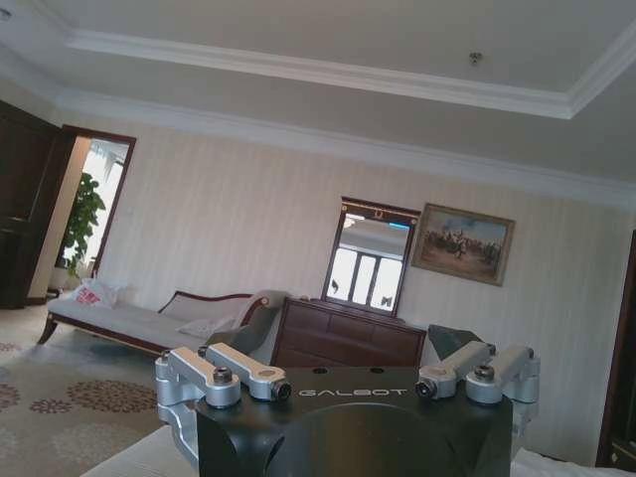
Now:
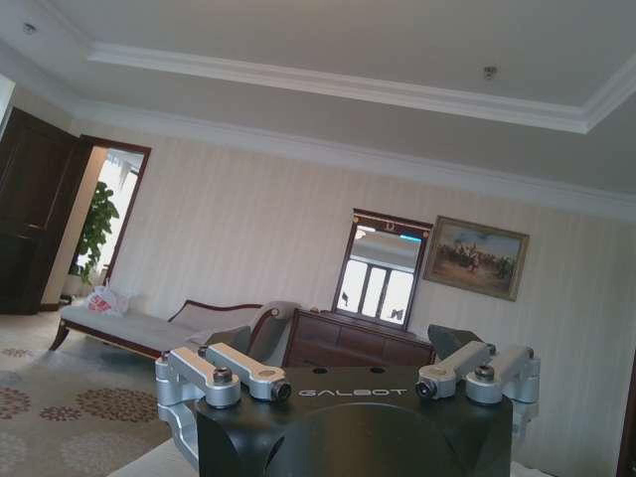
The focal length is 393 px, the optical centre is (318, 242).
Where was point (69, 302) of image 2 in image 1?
[56, 295]
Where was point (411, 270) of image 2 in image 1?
[400, 258]
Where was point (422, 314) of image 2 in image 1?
[411, 300]
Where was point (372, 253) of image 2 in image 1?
[361, 241]
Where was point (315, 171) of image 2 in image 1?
[303, 160]
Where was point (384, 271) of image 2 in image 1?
[373, 259]
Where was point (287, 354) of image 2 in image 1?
[278, 342]
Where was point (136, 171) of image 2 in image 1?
[121, 162]
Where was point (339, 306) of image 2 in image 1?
[329, 294]
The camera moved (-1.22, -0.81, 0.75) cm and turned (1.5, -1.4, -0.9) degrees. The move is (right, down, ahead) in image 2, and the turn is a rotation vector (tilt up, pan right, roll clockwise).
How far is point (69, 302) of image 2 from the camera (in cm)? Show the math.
Match in image 1: (56, 295)
Lens distortion: small
Corrected for the turn = (56, 295) rotated by (-1.5, 1.4, 0.9) degrees = (68, 301)
Parallax in x = 68 − 69 = -1 px, too small to triangulate
Depth ≈ 454.7 cm
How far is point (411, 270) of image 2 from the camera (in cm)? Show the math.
Match in image 1: (400, 258)
Lens distortion: small
Corrected for the turn = (400, 258) rotated by (-1.5, 1.4, 0.9) degrees = (410, 270)
Parallax in x = 410 − 411 = -1 px, too small to triangulate
Depth ≈ 353.5 cm
